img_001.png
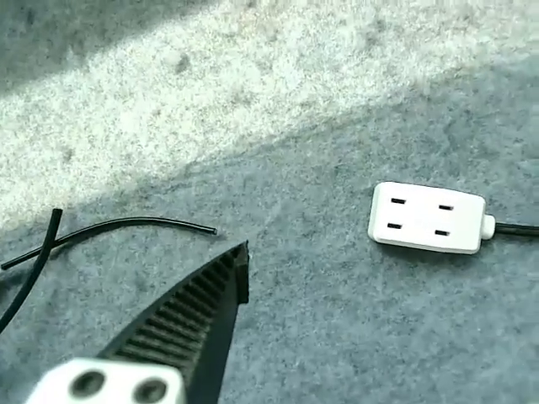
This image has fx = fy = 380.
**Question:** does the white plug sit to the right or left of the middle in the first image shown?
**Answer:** right

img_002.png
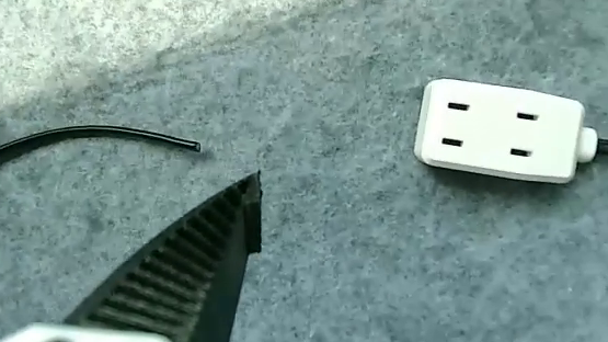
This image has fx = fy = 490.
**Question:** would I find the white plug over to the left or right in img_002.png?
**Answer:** right

